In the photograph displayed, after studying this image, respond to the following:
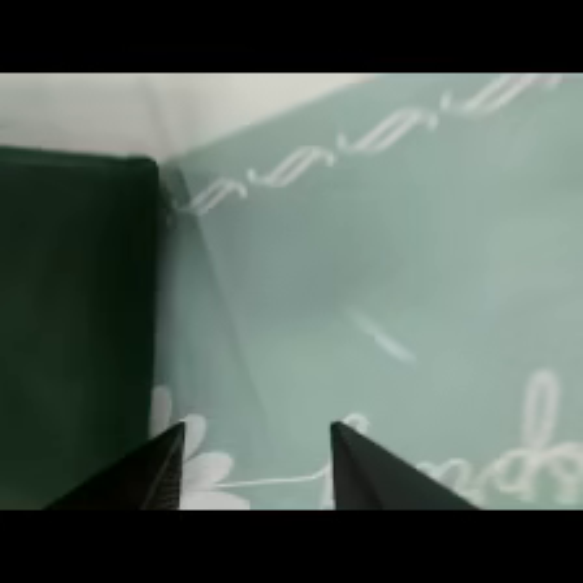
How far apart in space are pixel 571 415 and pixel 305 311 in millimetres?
97

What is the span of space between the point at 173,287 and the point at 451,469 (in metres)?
0.132

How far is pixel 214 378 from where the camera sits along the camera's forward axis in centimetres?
25.8

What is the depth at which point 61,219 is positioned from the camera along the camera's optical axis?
0.223 meters

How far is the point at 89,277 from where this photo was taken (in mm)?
231

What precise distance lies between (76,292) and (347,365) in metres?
0.108

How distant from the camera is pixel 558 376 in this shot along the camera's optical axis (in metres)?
0.197

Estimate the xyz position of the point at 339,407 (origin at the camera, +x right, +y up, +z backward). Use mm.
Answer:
(34, -33, -235)

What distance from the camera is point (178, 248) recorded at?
0.249 meters

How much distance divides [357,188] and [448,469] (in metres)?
0.108

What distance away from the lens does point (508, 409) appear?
20.6 centimetres

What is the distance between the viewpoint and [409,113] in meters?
0.198

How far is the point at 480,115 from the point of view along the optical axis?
0.621 feet

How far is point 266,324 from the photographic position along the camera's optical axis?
24.0cm

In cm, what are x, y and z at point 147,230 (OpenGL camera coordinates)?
(-4.3, 3.8, -24.2)

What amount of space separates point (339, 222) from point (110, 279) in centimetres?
9.2

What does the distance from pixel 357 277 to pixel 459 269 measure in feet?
0.116

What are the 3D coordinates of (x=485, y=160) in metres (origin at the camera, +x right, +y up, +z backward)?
(0.074, 0.052, -0.191)
